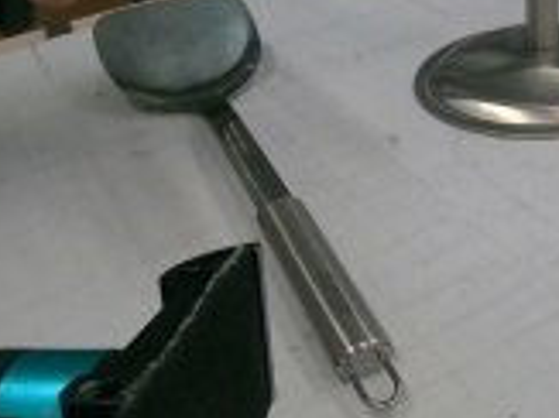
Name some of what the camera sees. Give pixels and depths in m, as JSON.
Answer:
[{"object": "spatula", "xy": [176, 46], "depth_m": 0.476}]

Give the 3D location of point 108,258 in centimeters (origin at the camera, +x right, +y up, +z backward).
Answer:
(-7.2, -2.3, -35.2)

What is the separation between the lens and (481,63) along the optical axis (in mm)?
418

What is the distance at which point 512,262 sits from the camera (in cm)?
28.6

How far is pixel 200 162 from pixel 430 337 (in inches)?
7.33

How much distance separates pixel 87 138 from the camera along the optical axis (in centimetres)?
45.9

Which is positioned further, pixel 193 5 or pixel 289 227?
pixel 193 5

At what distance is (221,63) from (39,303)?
193mm

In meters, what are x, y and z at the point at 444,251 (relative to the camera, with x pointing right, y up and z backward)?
(0.068, -0.017, -0.301)

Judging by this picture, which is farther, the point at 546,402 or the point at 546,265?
the point at 546,265

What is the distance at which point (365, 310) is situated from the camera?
0.879 ft

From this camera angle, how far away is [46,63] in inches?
22.52

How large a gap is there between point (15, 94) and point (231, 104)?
15.7 centimetres

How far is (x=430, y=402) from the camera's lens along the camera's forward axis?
0.24 m

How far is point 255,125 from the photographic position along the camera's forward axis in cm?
43.3

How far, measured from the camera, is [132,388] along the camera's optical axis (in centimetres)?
7.2

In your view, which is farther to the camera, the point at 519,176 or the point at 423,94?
the point at 423,94

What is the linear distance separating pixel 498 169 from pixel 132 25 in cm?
25.4
